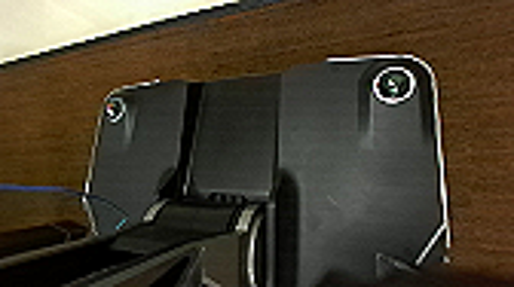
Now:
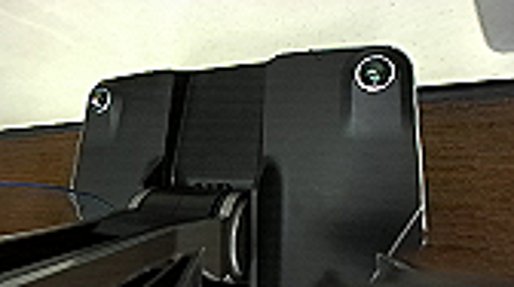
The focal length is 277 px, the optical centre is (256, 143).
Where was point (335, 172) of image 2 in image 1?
[352, 185]
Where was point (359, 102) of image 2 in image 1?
[377, 114]
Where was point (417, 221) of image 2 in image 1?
[439, 240]
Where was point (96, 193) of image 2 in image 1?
[111, 200]
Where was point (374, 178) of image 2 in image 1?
[394, 192]
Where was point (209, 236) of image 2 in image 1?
[227, 251]
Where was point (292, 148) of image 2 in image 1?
[308, 160]
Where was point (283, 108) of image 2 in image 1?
[299, 120]
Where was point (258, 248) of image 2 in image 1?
[274, 263]
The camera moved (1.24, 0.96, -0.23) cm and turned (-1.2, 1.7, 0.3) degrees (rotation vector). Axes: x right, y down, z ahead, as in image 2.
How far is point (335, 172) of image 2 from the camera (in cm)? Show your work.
Same point in image 1: (352, 185)
Lens distortion: small
With the camera's turn undone = (352, 185) rotated by (1.2, -1.7, -0.3) degrees = (343, 178)
Parallax in x = 343 - 335 = 8 px, too small to triangulate
Depth: about 41.1 cm
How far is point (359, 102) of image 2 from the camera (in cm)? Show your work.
Same point in image 1: (377, 114)
Lens distortion: small
With the camera's turn undone = (377, 114) rotated by (1.2, -1.7, -0.3) degrees = (367, 108)
Parallax in x = 367 - 359 = 8 px, too small to triangulate
Depth: about 41.7 cm
